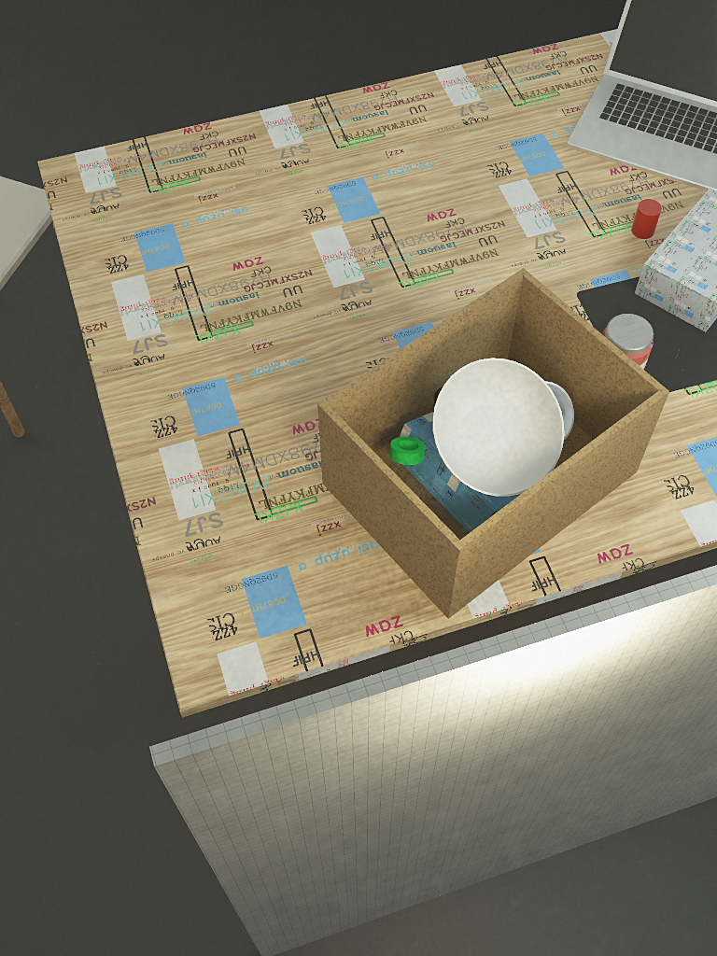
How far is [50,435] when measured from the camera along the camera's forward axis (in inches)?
109.62

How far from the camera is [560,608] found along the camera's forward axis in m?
2.530

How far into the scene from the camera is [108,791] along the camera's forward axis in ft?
7.599

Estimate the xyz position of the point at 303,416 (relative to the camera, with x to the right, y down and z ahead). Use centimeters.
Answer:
(-9.0, -10.1, 179.6)

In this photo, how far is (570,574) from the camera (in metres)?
1.645

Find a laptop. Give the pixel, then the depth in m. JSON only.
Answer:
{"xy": [658, 93], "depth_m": 2.181}

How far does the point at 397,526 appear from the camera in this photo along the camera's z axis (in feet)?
5.119

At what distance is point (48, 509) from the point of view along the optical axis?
267.2 cm

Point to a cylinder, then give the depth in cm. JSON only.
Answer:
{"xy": [646, 218], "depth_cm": 195.4}

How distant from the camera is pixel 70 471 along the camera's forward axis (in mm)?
2728

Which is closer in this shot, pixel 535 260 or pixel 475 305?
pixel 475 305

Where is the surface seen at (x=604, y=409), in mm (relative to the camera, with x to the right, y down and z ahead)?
(381, -106, 1690)

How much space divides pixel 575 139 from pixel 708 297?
48.7 cm

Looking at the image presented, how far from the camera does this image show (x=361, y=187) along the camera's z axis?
6.783 ft

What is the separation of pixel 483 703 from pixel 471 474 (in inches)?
17.29

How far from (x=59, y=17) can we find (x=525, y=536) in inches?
114.70

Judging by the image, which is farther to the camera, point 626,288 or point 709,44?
point 709,44

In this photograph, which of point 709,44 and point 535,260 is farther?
point 709,44

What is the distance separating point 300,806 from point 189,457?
649 mm
